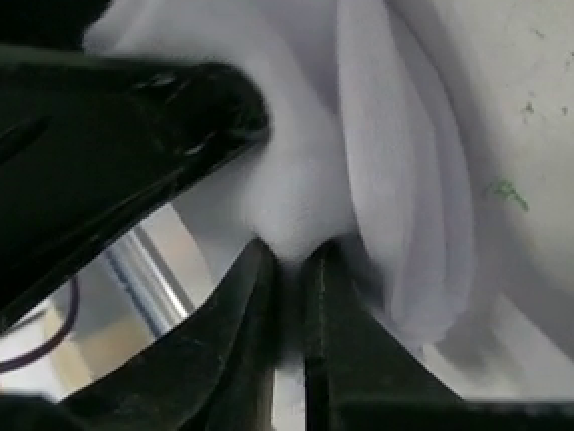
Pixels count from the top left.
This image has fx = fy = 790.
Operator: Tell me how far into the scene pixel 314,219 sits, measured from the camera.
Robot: Estimated at 5.3 inches.
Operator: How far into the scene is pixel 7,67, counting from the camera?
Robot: Depth: 4.6 inches.
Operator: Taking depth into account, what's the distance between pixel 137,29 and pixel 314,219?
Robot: About 1.7 inches, straight-line.
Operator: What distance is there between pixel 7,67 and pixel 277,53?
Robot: 1.6 inches or so.
